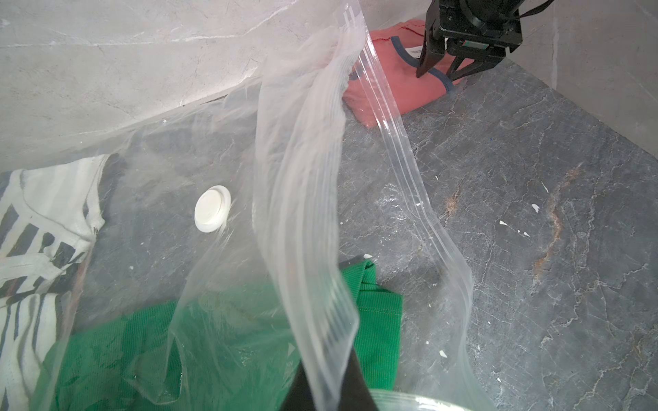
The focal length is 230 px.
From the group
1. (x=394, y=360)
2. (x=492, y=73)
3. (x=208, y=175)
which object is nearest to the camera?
(x=394, y=360)

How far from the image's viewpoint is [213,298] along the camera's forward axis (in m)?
0.237

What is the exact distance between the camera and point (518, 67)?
1.270 feet

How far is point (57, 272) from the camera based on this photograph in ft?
0.871

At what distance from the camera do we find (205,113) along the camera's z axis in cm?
37.7

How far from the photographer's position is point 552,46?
40.5 cm

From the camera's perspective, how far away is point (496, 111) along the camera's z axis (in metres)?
0.343

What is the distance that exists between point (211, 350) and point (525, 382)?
279 mm

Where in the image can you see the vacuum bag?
[302,160]

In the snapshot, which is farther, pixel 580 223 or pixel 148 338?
pixel 580 223

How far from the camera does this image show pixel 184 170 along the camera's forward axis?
32.5 centimetres

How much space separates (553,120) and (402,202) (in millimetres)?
260

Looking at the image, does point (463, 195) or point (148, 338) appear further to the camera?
point (463, 195)

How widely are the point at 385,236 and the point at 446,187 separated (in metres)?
0.101

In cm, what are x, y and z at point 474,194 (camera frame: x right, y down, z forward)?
(17.9, -0.4, 28.2)

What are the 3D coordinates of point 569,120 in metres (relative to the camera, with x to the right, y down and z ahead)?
(0.344, -0.103, 0.328)

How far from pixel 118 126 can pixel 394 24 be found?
56.5 cm

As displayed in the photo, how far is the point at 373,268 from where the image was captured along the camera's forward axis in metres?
0.245

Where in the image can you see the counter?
(533, 177)
